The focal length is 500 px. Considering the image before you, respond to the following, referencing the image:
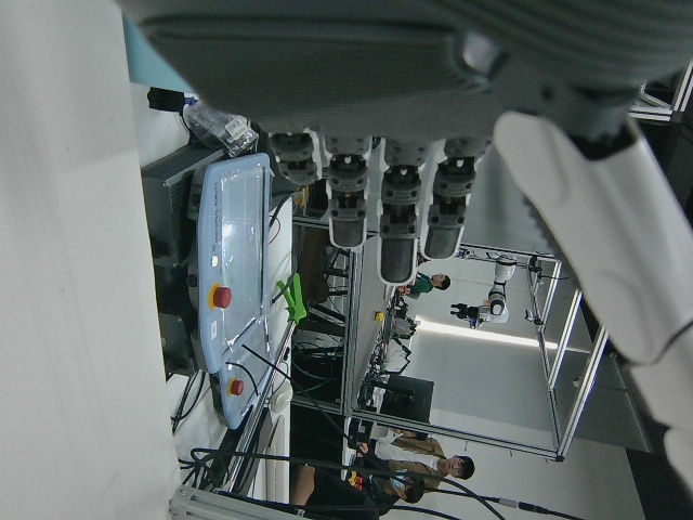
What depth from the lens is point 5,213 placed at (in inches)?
14.33

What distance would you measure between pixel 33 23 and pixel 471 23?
0.405 meters

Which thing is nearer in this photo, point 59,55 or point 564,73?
point 564,73

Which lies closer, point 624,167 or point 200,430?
point 624,167

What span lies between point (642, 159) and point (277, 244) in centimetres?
110.6

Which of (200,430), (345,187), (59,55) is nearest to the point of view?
(345,187)

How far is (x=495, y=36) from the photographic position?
66mm

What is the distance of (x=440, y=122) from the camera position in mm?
87

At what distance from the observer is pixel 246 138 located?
0.764 m

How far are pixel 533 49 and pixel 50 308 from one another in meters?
0.454

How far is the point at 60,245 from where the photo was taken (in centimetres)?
42.0

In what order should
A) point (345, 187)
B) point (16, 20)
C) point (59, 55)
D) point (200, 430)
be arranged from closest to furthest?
point (345, 187)
point (16, 20)
point (59, 55)
point (200, 430)

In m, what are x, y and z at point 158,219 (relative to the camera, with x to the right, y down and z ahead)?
(-0.233, -0.047, 0.616)

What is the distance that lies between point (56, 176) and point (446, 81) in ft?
1.354

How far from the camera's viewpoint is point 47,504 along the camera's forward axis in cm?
45.5

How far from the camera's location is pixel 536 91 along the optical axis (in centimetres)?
7.4

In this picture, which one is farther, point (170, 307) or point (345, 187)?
point (170, 307)

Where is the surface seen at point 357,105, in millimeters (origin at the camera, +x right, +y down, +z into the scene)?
(2, -26, 86)

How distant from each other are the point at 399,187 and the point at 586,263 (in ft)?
0.410

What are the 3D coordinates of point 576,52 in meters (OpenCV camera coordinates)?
(0.029, -0.026, 0.063)

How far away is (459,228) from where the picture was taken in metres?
0.224

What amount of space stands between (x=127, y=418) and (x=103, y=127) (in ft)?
1.038

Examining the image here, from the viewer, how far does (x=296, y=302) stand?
1.269m
